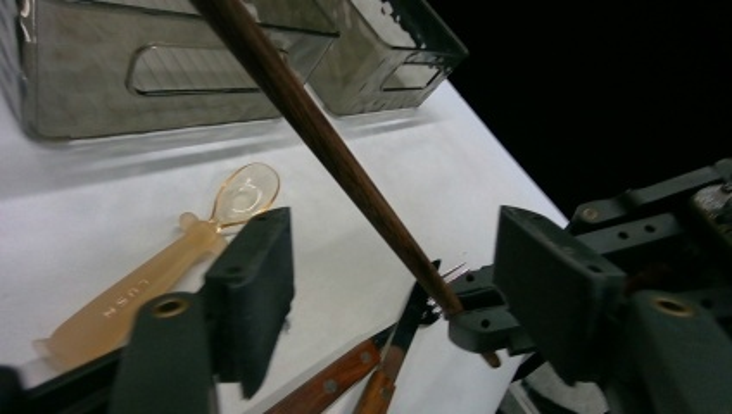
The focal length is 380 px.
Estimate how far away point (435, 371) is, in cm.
22.8
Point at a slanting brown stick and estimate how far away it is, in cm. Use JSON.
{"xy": [230, 26], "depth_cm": 5.1}
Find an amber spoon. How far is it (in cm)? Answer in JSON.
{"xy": [92, 332], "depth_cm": 13.2}
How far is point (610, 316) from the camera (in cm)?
6.6
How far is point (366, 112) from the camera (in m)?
0.343
